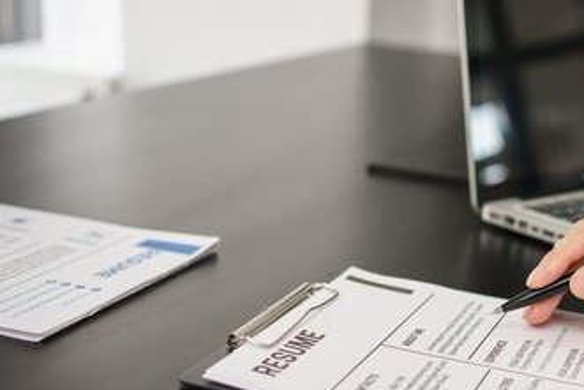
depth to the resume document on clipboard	663 millimetres
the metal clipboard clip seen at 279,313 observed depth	714 millimetres
